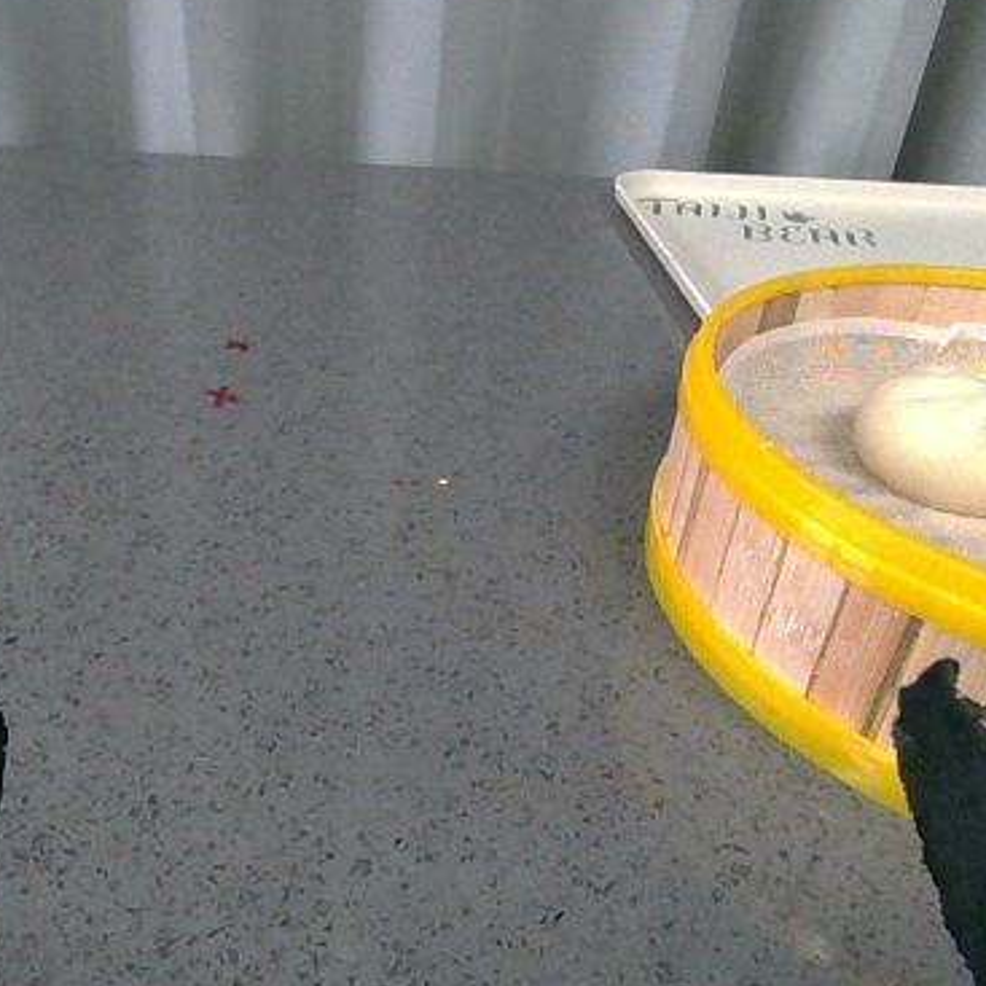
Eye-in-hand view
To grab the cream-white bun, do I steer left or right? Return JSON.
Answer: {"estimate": "right"}
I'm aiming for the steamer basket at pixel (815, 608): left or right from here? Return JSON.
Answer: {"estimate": "right"}
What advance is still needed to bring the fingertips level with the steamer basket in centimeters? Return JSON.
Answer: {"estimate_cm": 12.2}
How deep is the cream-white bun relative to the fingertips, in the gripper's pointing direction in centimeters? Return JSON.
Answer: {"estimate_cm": 19.5}
